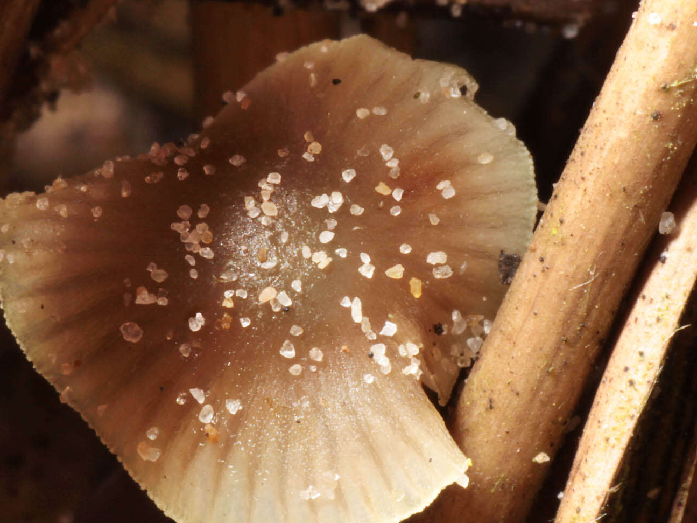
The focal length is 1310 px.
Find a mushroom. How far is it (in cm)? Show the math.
Pixel: (279, 293)
Endpoints: (98, 431), (505, 124)
Span in pixels = √((505 - 98)² + (431 - 124)²) = 510 px
Physical span ≈ 1.3 cm
Distance from the camera = focal length × physical span / span in pixels = 1310 × 1.3 / 510 = 3.3 cm
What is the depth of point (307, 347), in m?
0.033
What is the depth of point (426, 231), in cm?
3.4
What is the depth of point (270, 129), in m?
0.035
